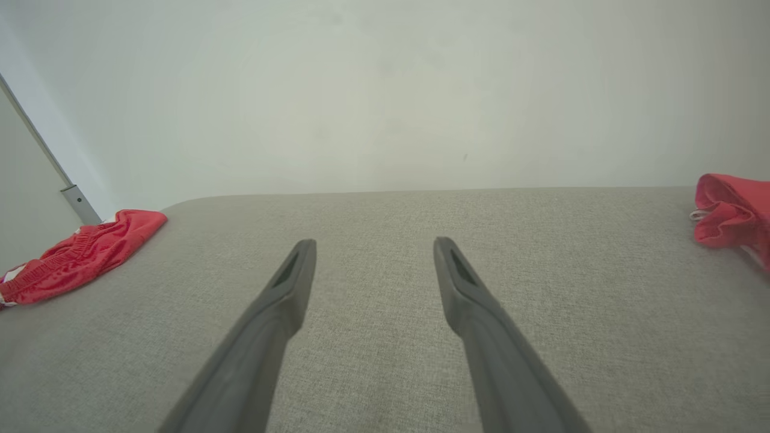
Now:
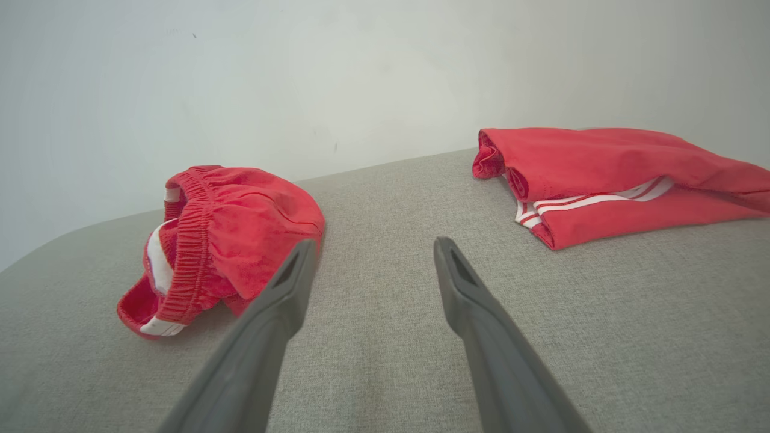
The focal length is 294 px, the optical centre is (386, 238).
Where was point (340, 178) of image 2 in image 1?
[481, 201]
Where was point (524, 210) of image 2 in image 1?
out of view
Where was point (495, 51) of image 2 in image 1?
[703, 67]
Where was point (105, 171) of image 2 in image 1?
[232, 148]
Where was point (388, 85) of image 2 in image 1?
[548, 94]
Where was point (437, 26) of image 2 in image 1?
[631, 27]
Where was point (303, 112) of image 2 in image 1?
[437, 115]
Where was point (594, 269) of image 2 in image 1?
out of view
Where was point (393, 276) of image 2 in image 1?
[606, 390]
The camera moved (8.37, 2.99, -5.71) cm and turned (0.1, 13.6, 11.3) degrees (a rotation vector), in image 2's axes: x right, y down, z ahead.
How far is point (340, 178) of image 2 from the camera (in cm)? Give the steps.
Match in image 1: (481, 201)
Lens distortion: small
With the camera's turn undone = (481, 201) rotated by (-0.1, -13.6, -11.3) degrees = (400, 193)
Disparity in x = 400 - 340 = 60 px
Pixels from centre = 400 - 386 = 14 px
Depth = (focal length * move right - pixels from centre * move ahead) / disparity = (294 * 8.37 - 14 * (-5.71)) / 60 = (2460.78 - (-79.94)) / 60 = 2540.72 / 60 = 42.3 cm
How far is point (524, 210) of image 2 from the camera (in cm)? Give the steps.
Match in image 1: out of view, so can't triangulate
Estimated depth ~ 25.3 cm
